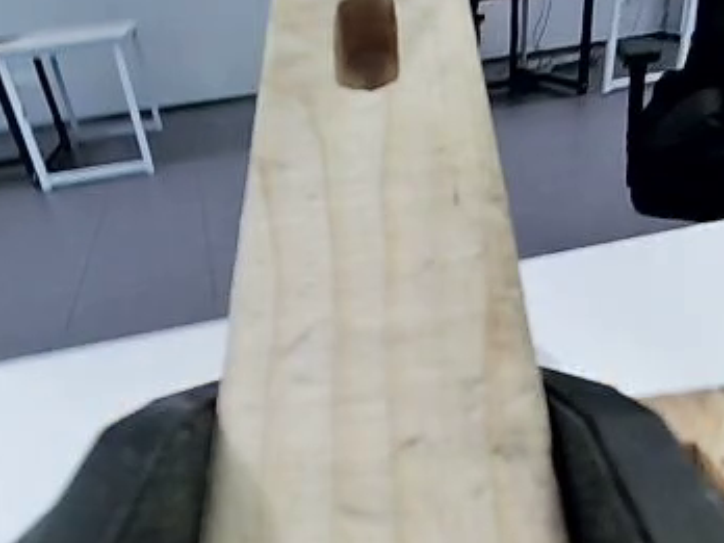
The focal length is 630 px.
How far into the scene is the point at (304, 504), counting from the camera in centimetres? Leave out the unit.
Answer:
7
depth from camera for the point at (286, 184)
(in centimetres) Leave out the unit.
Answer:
10
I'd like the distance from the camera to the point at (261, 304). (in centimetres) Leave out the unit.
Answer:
9
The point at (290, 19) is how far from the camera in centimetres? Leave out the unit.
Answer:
12
